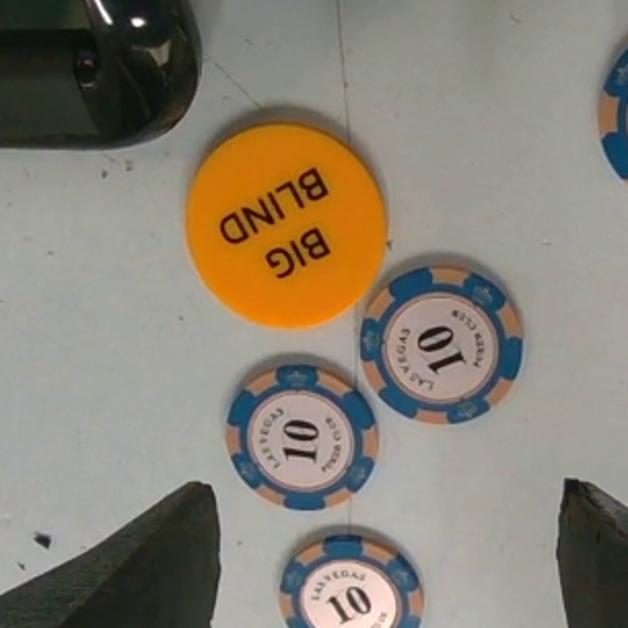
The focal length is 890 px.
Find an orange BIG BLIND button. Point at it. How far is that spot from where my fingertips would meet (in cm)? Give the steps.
Where the fingertips would meet: pixel (387, 501), depth ≈ 14.9 cm
Orange BIG BLIND button: pixel (289, 225), depth ≈ 21.1 cm
Forward = object depth - fingertip depth = 21.1 - 14.9 = 6.2 cm
Right of the fingertips ≈ -2.4 cm
Down from the fingertips ≈ -5.8 cm
Distance = √(forward² + right² + down²) = √(6.2² + (-2.4)² + (-5.8)²) = 8.8 cm
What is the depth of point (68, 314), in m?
0.23
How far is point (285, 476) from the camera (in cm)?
23.5
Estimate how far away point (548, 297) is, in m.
0.21
